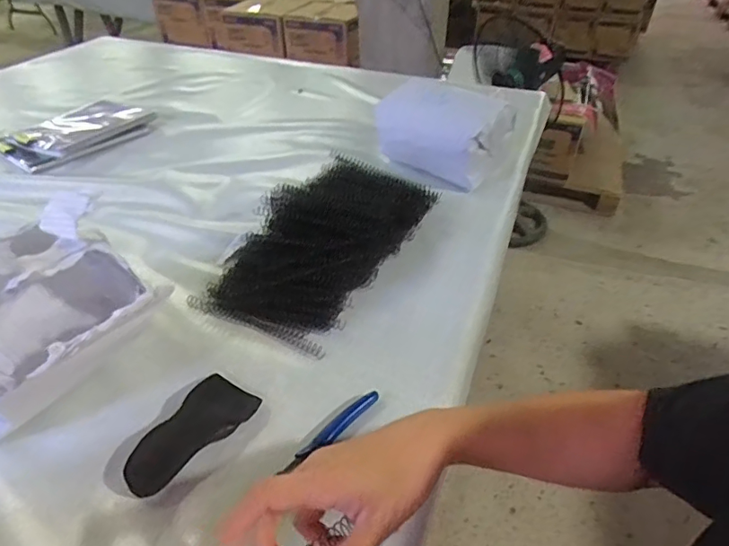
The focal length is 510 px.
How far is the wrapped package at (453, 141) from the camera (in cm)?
81.9
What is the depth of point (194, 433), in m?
0.43
